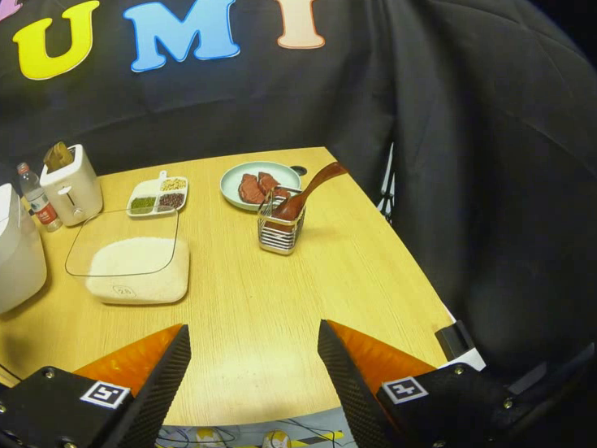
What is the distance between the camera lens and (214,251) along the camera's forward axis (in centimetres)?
48.7

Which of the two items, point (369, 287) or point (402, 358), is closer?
point (402, 358)

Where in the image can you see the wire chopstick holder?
[282, 231]

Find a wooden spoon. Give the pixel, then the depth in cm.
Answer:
(307,189), 45.7 cm

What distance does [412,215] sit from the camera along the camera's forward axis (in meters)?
0.866

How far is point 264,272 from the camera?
0.459m

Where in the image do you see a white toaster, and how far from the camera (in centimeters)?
(74,184), 43.6 centimeters

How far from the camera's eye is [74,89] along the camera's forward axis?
487mm

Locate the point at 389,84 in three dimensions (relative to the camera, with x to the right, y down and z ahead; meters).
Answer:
(0.345, -0.542, 0.757)

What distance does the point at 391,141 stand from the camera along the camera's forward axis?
2.885ft

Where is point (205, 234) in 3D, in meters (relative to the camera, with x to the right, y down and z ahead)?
(-0.192, 0.026, 0.520)

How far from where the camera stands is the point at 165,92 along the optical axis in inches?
25.69

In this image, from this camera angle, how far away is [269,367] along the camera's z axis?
0.328m

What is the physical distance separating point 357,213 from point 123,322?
548 mm

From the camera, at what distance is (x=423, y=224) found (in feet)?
2.787

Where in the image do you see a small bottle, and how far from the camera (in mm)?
(36,197), 393 mm

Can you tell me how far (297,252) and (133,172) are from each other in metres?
0.599

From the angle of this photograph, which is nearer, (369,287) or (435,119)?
(369,287)

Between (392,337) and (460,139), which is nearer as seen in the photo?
(392,337)

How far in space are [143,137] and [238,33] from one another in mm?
512

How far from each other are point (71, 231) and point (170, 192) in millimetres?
305
